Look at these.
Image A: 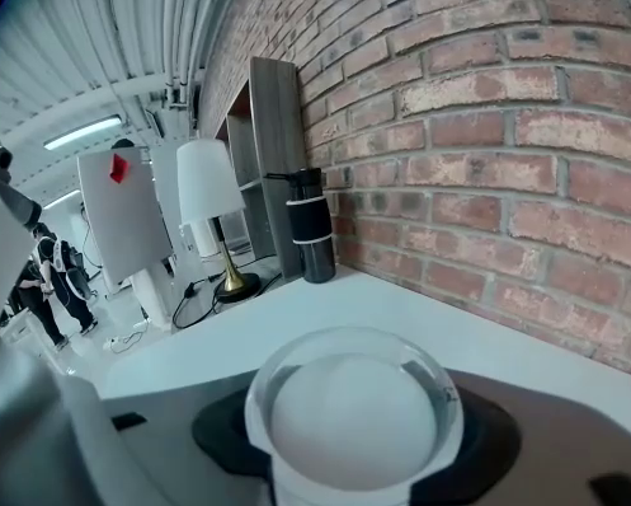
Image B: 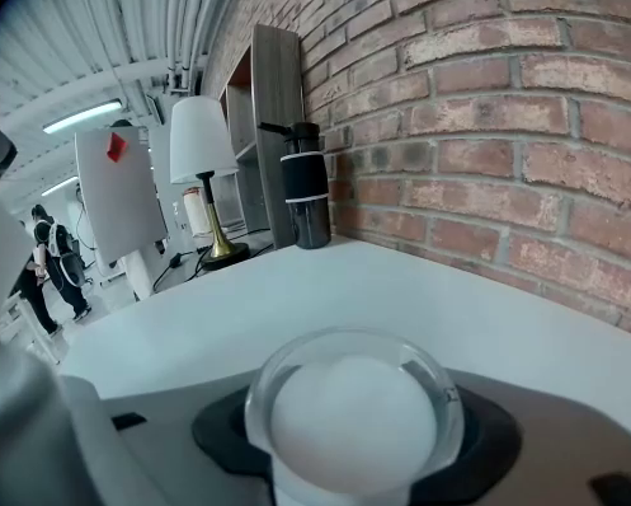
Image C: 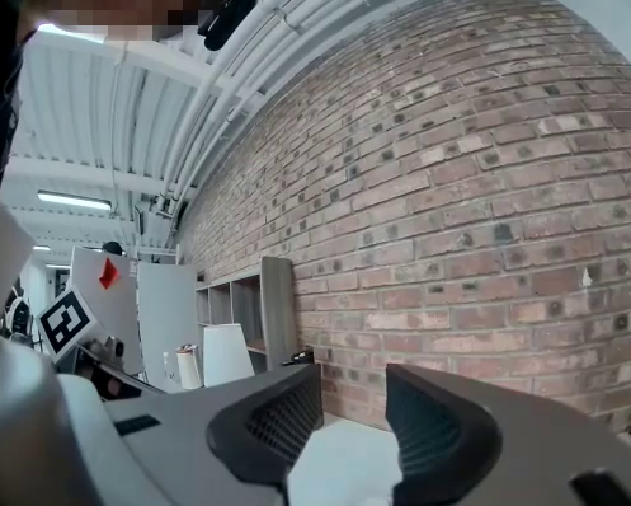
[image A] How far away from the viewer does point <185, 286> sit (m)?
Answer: 0.624 meters
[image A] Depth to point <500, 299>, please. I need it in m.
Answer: 0.199 meters
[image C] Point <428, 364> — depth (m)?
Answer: 0.363 meters
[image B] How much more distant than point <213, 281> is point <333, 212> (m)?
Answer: 0.160 meters
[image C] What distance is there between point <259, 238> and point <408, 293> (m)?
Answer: 0.768 meters
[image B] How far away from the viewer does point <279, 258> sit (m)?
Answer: 0.388 meters
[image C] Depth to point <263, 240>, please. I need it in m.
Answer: 0.945 meters
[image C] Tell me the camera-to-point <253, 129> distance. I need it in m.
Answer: 1.320 meters
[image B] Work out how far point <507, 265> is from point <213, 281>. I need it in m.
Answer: 0.467 meters
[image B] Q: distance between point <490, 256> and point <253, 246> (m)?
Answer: 0.563 meters
